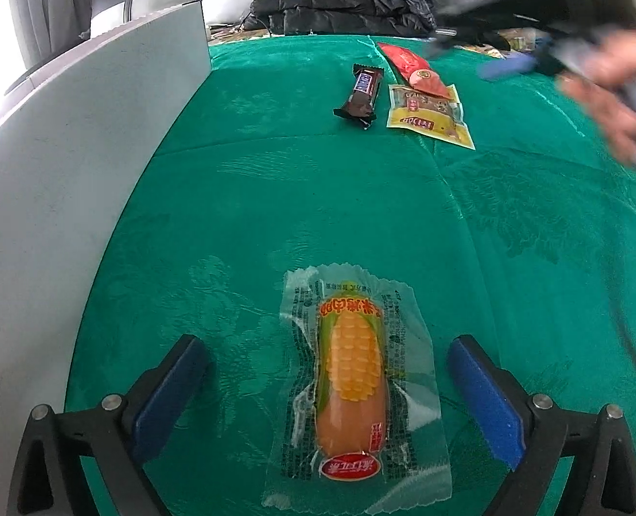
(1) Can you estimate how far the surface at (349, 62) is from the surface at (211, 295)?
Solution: 30.7 cm
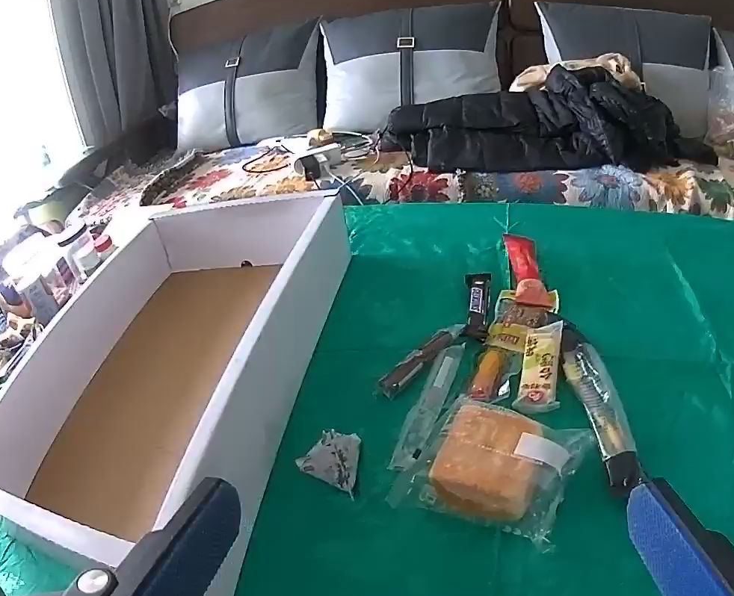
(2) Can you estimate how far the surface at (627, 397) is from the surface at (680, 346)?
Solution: 10.6 cm
